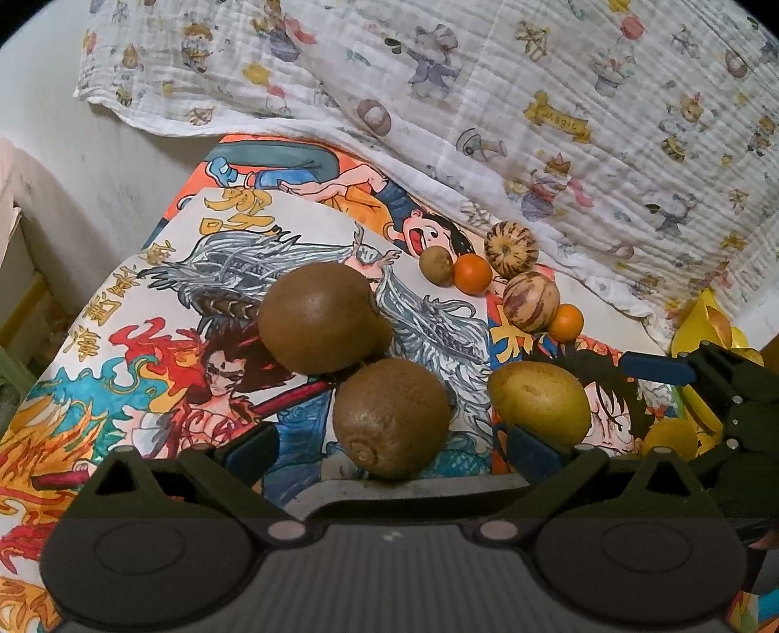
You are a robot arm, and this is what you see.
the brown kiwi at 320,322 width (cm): 6.0
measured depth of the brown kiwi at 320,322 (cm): 16.7
